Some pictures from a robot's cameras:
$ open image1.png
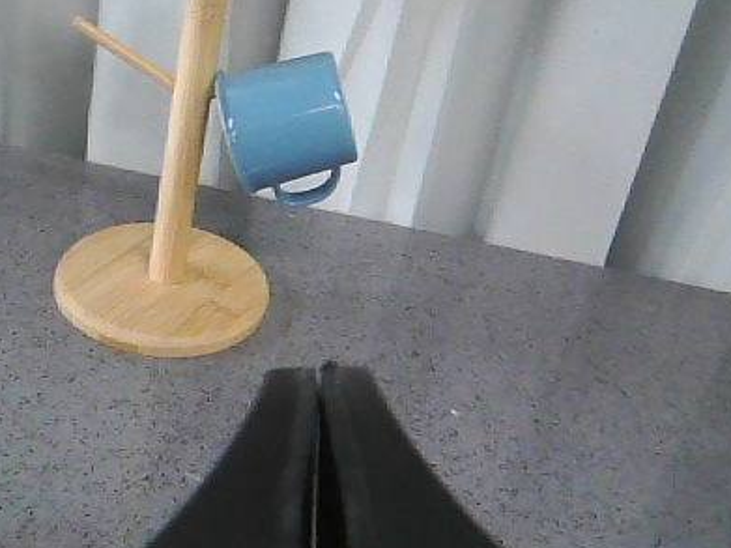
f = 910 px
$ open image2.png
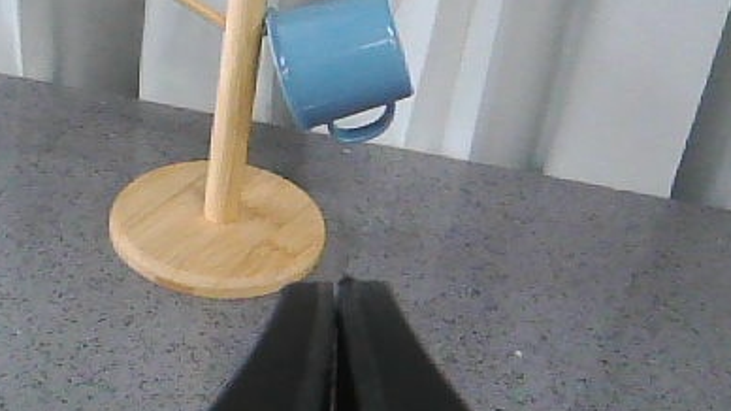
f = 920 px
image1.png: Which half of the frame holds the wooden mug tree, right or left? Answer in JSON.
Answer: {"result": "left"}
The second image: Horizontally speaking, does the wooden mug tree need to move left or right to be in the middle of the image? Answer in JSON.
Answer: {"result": "right"}
